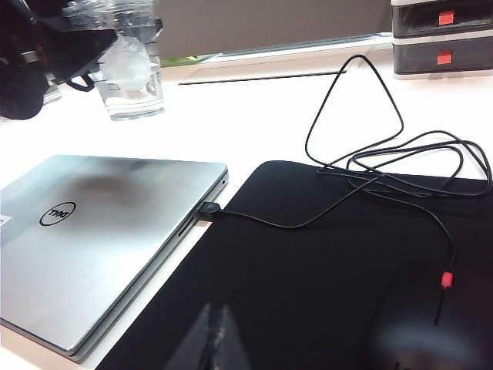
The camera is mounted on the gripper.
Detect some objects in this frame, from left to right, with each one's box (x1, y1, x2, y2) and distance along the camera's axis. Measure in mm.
- silver laptop: [0, 156, 227, 361]; 342 mm
- black mouse pad: [98, 161, 493, 370]; 242 mm
- black computer mouse: [365, 263, 493, 370]; 181 mm
- black drawer organizer: [391, 0, 493, 79]; 453 mm

